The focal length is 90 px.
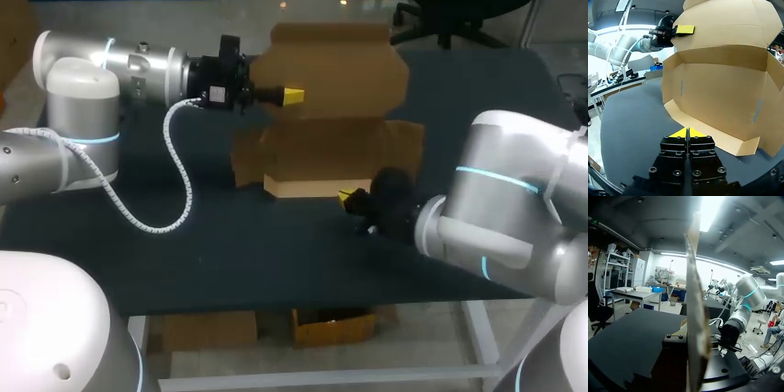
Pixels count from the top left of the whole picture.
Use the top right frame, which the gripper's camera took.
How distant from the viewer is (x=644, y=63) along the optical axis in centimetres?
261.4

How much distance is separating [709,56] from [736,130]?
16.0 cm

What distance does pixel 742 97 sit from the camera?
12.7 cm

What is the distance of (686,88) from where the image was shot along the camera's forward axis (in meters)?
0.225

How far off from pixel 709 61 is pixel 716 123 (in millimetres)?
136

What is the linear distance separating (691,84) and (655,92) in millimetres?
293

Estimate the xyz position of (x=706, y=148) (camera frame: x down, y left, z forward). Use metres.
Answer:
(0.052, -0.020, 0.075)

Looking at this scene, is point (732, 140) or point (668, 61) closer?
point (732, 140)

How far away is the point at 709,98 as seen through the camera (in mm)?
181

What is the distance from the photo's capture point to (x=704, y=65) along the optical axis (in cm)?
17.7

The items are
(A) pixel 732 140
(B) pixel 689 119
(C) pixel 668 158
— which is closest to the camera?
(C) pixel 668 158

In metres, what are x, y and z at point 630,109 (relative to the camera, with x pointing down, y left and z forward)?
(0.045, 0.207, 0.272)

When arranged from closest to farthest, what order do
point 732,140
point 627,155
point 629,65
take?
point 627,155 → point 732,140 → point 629,65

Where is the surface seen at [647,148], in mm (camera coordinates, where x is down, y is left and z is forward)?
(100, 76, 137)

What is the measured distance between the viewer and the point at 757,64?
0.307ft

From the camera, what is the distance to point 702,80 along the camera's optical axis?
18.7 cm

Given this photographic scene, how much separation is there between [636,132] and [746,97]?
25.1 cm

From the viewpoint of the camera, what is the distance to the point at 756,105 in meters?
0.109

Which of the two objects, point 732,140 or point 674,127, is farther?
point 674,127

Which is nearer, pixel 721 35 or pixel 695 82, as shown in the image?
pixel 721 35

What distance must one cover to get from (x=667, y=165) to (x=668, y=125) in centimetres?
16.2

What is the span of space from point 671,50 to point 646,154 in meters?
3.895

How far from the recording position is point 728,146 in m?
0.133
